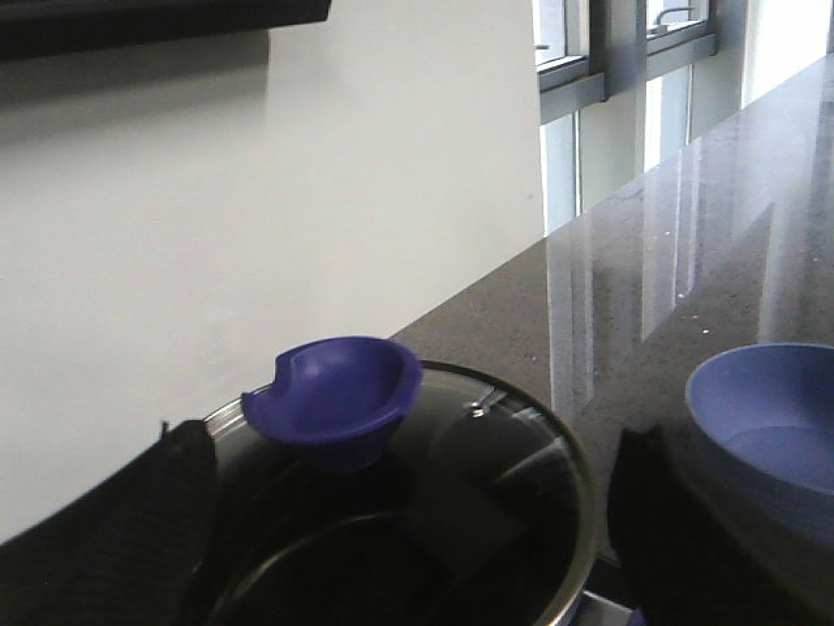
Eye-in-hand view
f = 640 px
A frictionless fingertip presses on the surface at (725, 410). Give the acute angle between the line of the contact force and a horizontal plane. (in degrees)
Roughly 23°

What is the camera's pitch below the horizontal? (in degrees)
Roughly 28°

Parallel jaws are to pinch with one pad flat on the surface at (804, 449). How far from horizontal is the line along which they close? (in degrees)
Roughly 78°

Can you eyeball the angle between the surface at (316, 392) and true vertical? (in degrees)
Roughly 62°

